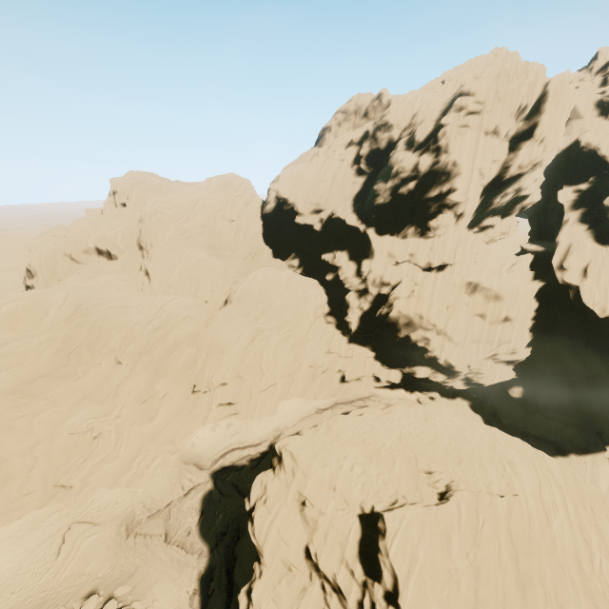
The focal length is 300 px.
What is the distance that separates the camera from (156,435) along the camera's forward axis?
32438 mm

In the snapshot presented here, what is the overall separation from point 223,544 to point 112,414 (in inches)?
645

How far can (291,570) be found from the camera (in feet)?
54.4

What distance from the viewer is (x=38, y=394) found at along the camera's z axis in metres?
29.0

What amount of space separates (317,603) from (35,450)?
90.4 feet

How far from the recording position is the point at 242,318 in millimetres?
40406

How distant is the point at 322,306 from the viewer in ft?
150

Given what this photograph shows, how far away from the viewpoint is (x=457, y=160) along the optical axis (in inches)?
1305

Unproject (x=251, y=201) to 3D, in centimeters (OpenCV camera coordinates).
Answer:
(-971, -1898, 5597)

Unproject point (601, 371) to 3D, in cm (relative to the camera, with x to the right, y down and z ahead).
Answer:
(3336, 753, 3416)

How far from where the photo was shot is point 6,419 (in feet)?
86.3

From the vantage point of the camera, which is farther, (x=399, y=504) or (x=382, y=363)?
(x=382, y=363)

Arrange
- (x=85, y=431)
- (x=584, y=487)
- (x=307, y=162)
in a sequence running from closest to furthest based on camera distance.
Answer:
(x=584, y=487)
(x=85, y=431)
(x=307, y=162)

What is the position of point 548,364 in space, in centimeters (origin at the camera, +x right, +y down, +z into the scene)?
(2921, 723, 3644)

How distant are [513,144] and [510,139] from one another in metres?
0.73

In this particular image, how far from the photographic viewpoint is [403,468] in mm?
19672

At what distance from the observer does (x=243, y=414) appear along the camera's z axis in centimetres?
3738

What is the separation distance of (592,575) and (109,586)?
31.0 metres

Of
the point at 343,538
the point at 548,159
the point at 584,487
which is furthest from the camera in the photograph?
the point at 548,159

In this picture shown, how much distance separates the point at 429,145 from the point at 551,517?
36.1 meters

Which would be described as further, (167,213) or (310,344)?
(167,213)

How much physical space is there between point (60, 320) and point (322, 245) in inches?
1401

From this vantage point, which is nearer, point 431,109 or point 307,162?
point 431,109
